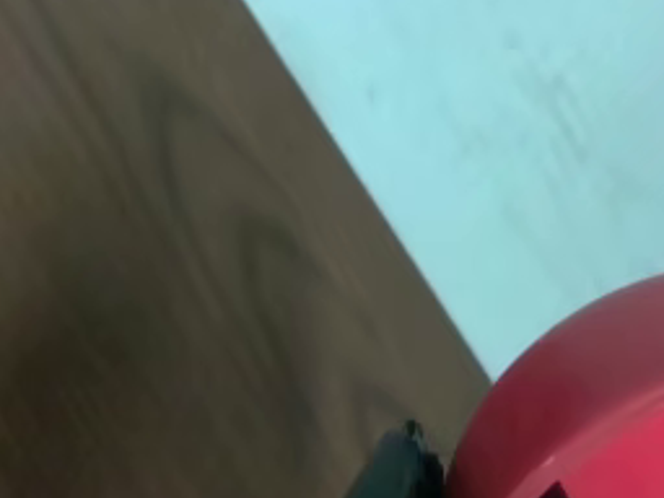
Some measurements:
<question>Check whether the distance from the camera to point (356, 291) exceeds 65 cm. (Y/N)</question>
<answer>N.</answer>
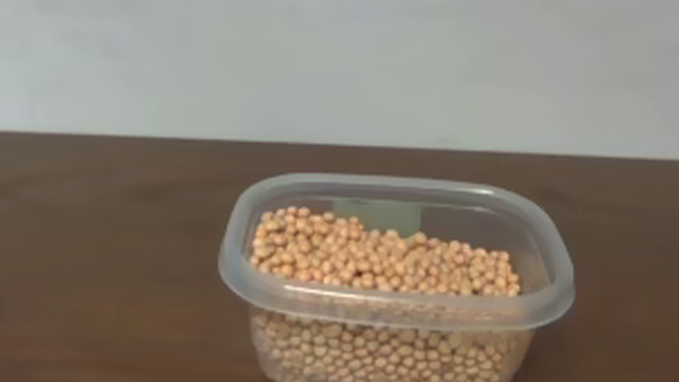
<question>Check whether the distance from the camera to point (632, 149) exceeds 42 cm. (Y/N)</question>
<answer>Y.</answer>
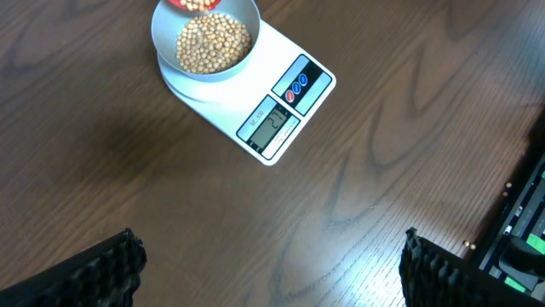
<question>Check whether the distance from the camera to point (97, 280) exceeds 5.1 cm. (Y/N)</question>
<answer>Y.</answer>
